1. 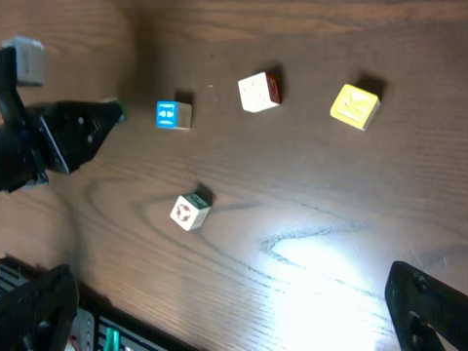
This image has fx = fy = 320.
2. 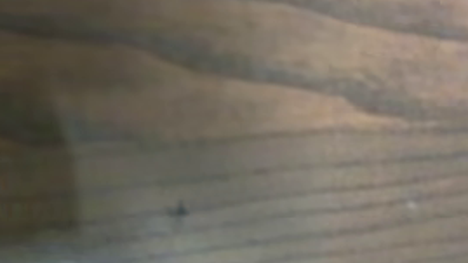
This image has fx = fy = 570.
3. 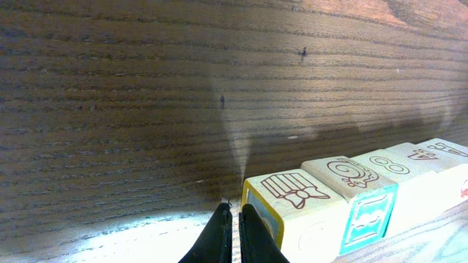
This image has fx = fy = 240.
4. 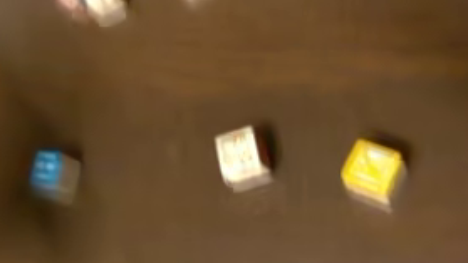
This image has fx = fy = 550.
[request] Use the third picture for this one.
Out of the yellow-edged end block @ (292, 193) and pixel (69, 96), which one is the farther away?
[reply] the yellow-edged end block @ (292, 193)
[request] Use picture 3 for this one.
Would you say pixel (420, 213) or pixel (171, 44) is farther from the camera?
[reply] pixel (420, 213)
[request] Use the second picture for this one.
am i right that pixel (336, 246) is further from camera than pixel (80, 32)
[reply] yes
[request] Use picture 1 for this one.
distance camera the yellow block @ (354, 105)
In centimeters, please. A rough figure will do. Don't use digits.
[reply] twenty-seven centimetres
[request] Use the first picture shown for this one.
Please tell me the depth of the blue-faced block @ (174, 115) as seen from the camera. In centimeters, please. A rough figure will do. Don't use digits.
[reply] thirty-six centimetres
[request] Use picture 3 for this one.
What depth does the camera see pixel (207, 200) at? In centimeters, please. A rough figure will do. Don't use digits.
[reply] ten centimetres
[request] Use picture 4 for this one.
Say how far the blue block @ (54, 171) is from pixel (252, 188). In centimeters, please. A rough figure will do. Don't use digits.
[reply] seventeen centimetres
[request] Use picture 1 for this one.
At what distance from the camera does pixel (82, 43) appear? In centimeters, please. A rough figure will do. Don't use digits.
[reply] forty-seven centimetres
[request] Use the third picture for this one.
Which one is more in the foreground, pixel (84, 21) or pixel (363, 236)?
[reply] pixel (84, 21)
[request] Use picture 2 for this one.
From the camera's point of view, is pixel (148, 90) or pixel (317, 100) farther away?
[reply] pixel (317, 100)
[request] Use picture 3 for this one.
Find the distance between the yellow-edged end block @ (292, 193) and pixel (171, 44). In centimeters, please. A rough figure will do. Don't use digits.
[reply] seven centimetres
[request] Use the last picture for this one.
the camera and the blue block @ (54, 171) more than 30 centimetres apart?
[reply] yes
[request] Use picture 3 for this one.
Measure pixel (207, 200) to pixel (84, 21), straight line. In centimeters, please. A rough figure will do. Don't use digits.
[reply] seven centimetres
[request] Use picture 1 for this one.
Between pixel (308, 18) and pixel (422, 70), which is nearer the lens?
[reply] pixel (422, 70)
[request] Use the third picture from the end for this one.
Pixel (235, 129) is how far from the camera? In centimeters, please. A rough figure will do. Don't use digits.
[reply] fourteen centimetres
